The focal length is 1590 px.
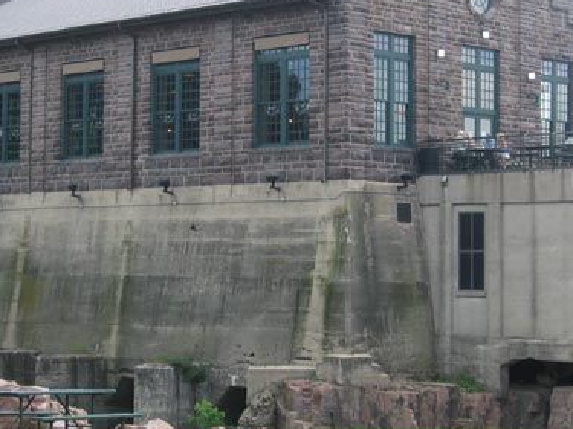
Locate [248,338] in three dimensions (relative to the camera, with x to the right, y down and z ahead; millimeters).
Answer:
(-847, 2745, 35306)

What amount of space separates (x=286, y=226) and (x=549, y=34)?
30.8 ft

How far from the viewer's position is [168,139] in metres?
38.8

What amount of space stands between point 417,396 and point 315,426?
2.32m

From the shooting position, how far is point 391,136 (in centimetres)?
3574

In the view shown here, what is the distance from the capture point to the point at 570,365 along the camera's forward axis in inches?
1353

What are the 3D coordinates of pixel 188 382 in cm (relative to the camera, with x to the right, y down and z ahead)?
(-220, 378, 3581)

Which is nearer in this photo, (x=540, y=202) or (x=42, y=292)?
(x=540, y=202)

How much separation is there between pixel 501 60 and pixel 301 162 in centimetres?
648

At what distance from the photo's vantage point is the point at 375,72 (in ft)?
116

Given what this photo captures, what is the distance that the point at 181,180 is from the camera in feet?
125

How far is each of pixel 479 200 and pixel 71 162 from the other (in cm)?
1180

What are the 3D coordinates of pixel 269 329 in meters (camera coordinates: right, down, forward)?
(-0.37, 2.52, 34.99)

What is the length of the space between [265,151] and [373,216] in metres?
3.08

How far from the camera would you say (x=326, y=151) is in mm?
34911

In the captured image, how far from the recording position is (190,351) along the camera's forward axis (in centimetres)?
3648

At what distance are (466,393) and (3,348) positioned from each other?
44.9 feet

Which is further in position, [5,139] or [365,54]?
[5,139]

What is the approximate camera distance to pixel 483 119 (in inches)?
1506

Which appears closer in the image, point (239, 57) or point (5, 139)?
point (239, 57)

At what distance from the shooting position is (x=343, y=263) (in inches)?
1345
